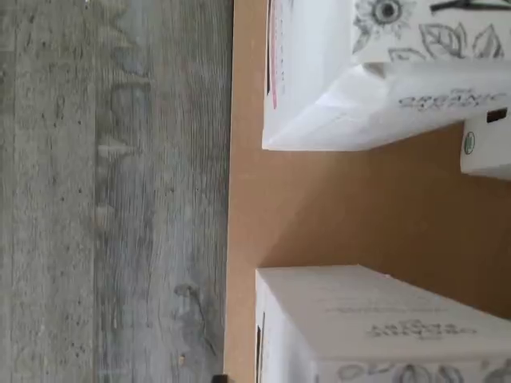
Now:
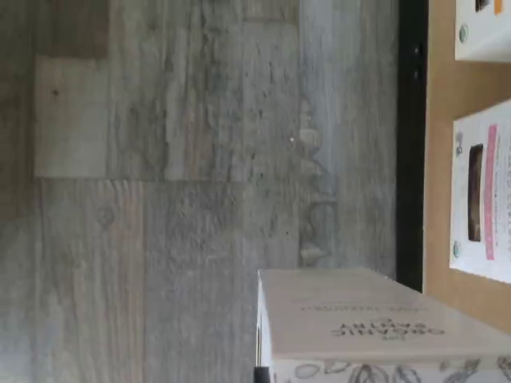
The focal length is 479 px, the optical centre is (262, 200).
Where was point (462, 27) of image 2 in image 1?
out of view
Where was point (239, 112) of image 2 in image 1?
out of view
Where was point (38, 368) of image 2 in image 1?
out of view
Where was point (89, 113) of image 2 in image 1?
out of view
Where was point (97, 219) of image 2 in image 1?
out of view
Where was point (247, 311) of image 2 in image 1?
[22, 224]
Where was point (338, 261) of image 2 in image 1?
[151, 161]
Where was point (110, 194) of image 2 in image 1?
out of view
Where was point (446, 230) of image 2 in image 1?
[260, 97]
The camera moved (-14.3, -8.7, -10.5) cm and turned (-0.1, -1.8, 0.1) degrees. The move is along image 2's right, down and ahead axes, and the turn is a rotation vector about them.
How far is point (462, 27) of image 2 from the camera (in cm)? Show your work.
Same point in image 1: out of view, so can't triangulate
Estimated depth ≈ 38.5 cm
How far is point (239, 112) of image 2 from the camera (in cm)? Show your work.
Same point in image 1: out of view, so can't triangulate
Estimated depth ≈ 44.9 cm
